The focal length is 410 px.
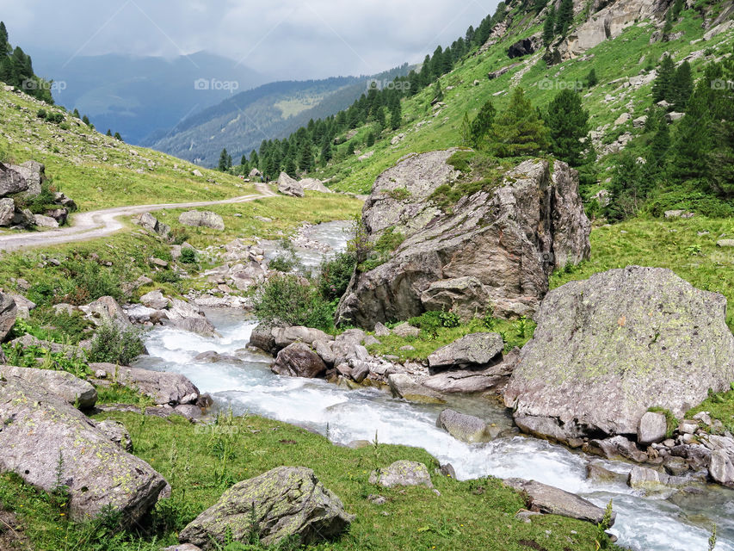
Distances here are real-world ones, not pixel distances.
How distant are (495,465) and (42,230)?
42.7 metres

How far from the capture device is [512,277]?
26.3 meters

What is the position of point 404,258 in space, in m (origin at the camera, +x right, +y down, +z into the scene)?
(2.49, -1.13, 27.52)

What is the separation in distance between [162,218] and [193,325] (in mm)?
33302

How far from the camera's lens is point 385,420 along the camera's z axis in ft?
58.4

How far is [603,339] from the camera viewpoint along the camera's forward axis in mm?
19026

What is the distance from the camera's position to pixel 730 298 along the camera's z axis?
23.1 m

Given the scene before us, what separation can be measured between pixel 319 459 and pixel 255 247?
1763 inches

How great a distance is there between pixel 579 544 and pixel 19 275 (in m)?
32.8

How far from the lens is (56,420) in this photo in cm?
752

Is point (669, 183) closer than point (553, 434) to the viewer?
No

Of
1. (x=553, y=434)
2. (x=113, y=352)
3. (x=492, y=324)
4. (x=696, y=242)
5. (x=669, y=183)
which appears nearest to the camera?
(x=553, y=434)

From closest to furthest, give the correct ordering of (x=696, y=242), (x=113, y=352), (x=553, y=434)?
(x=553, y=434) → (x=113, y=352) → (x=696, y=242)

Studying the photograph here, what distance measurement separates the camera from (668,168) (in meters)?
45.5

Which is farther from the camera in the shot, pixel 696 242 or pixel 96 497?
pixel 696 242

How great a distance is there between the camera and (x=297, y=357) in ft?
76.8

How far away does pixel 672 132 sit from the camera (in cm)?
6343

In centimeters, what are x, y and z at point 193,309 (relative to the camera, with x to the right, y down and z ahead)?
(-1384, 270, 3295)

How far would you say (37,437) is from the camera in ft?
23.6

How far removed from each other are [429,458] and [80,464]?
1069cm

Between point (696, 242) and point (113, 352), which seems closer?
point (113, 352)

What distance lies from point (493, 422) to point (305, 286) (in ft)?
61.1

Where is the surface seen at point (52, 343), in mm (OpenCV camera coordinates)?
(-14041, 3017, 18562)
